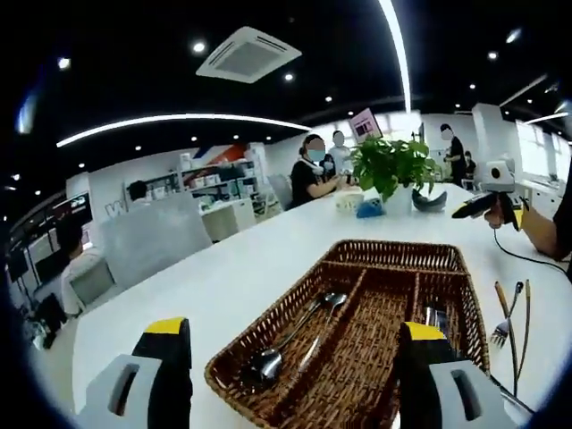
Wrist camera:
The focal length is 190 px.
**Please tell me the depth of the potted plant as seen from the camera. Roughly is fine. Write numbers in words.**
fifty-six centimetres

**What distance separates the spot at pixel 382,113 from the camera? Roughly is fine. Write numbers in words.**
four hundred ten centimetres

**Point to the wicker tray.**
268,323

